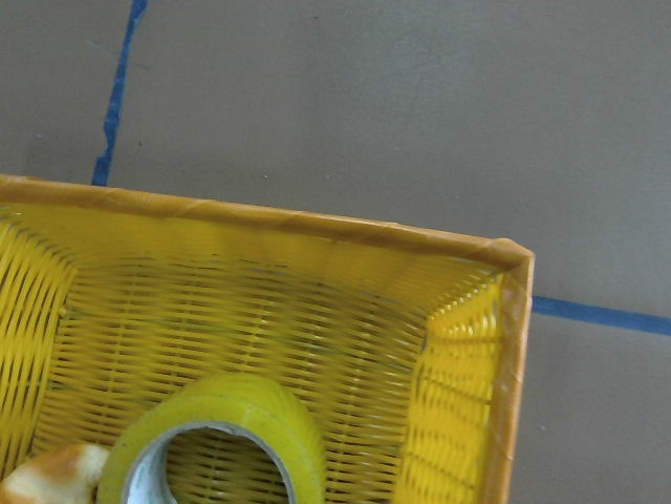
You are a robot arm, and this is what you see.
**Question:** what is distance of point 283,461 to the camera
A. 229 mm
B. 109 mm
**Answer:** A. 229 mm

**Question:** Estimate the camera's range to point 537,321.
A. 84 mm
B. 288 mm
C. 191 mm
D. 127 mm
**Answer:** B. 288 mm

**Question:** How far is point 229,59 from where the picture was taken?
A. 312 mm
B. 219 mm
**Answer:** A. 312 mm

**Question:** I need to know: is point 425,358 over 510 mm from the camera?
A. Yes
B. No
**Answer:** B. No

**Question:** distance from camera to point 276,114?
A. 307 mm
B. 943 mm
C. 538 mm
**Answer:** A. 307 mm

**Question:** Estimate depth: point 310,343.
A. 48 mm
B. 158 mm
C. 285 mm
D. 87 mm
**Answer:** C. 285 mm

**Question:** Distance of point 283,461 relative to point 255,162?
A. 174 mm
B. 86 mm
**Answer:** A. 174 mm

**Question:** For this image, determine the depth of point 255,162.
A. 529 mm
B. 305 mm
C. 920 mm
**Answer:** B. 305 mm

